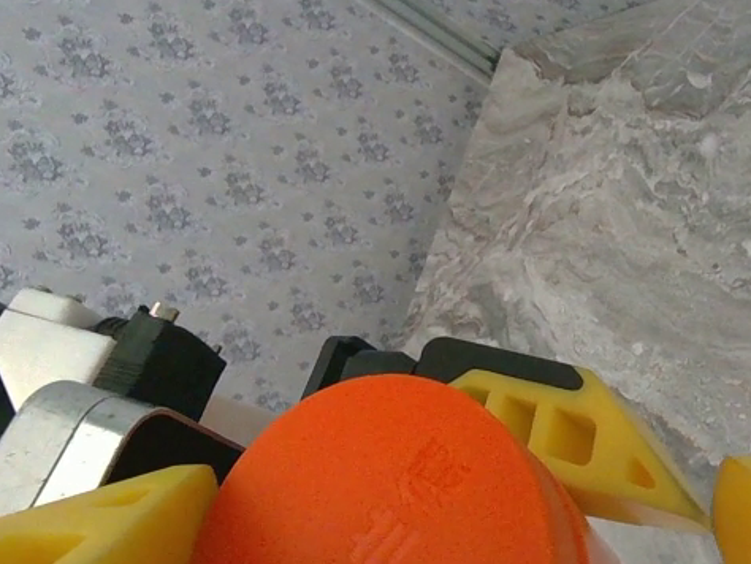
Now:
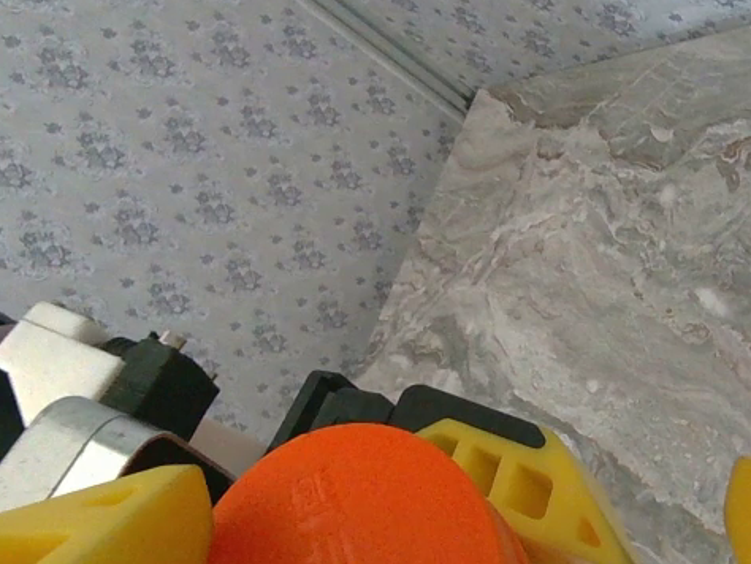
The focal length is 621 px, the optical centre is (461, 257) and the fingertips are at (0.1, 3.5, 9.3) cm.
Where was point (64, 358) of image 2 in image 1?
[52, 344]
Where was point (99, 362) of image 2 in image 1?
[88, 343]
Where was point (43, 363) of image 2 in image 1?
[31, 351]
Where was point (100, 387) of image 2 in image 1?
[92, 369]
